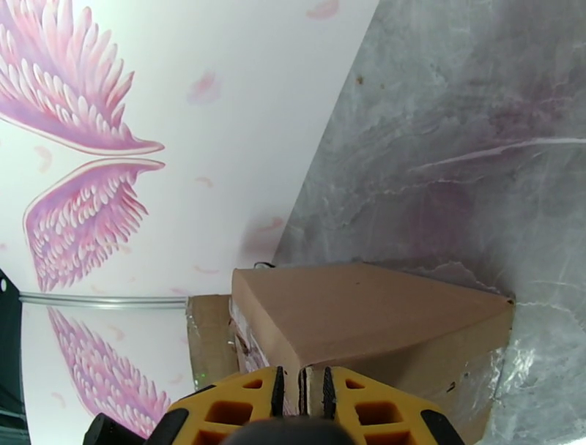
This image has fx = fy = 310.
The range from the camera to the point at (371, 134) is 37 centimetres.
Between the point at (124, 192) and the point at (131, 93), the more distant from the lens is the point at (124, 192).
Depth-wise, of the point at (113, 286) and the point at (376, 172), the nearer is the point at (376, 172).
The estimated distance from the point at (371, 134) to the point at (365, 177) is 6 centimetres.
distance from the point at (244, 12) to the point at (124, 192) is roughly 40 centimetres
